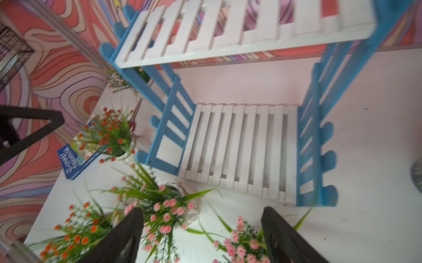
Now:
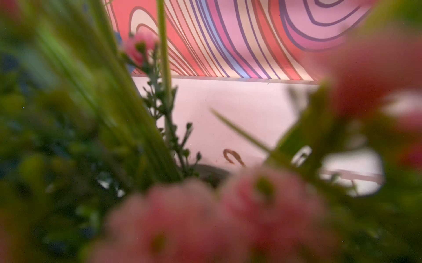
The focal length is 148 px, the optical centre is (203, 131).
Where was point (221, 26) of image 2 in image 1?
hidden
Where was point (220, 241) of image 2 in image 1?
moved
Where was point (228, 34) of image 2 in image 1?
hidden
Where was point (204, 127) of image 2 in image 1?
[209, 93]
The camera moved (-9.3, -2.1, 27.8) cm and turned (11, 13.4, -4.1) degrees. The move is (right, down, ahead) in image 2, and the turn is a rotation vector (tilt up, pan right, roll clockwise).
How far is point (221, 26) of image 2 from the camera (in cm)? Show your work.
In image 1: hidden, so can't triangulate
Depth: about 26.1 cm
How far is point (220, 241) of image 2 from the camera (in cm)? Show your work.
In image 1: it moved, so can't triangulate
Depth: about 4.1 cm
